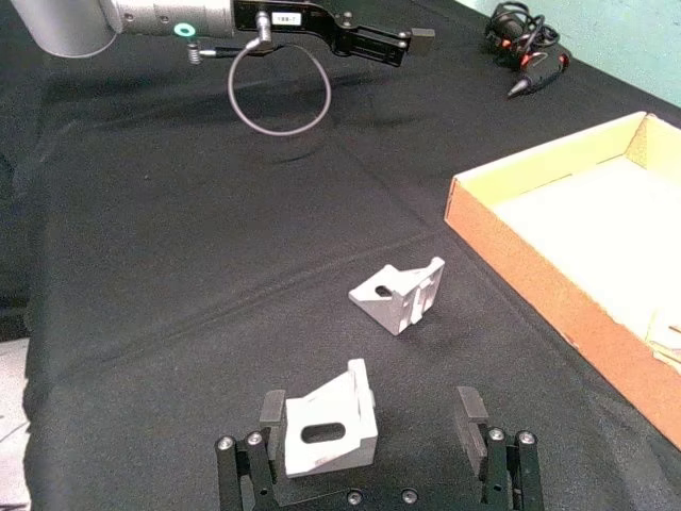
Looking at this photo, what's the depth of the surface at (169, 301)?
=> 26.0 cm.
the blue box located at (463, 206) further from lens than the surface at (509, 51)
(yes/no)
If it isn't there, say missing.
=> missing
